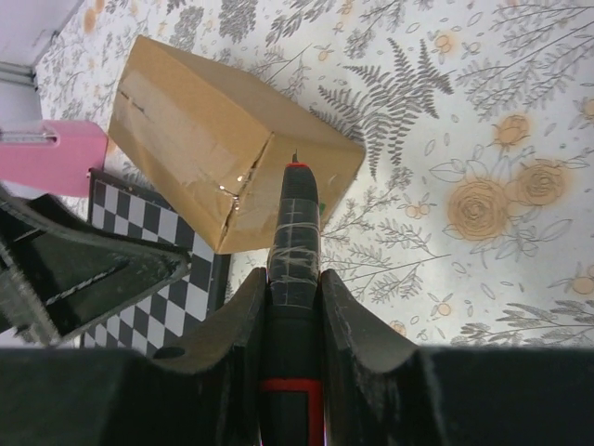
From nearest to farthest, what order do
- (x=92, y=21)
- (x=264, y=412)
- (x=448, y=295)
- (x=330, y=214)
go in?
(x=264, y=412) → (x=448, y=295) → (x=330, y=214) → (x=92, y=21)

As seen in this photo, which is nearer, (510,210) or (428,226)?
(510,210)

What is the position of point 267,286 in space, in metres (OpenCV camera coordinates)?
(-0.010, 0.021, 0.132)

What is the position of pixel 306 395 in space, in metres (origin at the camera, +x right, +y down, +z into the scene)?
(0.003, 0.046, 0.106)

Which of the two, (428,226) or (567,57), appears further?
(428,226)

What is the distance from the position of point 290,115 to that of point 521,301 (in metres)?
0.209

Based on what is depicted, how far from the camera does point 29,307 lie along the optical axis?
215 millimetres

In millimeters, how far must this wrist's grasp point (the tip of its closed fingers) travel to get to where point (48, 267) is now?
159

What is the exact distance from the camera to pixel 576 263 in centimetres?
24.5

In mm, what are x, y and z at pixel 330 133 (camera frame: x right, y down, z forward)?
(26, -70, 315)

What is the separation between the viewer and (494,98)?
0.271 metres

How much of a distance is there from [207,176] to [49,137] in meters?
0.424

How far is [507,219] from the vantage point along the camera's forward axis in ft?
0.882

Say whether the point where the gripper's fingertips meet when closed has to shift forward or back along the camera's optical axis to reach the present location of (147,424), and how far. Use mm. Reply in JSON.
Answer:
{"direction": "back", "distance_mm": 106}

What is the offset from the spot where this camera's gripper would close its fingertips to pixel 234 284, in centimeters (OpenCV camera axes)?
(-6.8, 4.8, 29.3)

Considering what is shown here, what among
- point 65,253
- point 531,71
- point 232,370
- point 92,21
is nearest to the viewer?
point 232,370

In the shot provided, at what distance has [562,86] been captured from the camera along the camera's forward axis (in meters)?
0.246

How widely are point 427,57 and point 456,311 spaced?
0.621 ft

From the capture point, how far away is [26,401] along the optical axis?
31 mm

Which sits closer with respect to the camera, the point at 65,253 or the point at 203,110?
the point at 65,253

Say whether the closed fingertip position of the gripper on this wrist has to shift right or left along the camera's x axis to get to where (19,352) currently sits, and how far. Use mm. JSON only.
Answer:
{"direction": "left", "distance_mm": 23}

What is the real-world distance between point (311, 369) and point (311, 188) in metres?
0.087

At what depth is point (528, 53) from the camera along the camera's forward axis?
0.843 feet

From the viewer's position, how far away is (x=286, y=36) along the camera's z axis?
38.2cm

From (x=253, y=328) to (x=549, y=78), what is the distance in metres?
0.257

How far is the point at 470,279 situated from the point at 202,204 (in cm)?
19.6

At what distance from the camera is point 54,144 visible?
56.8 cm
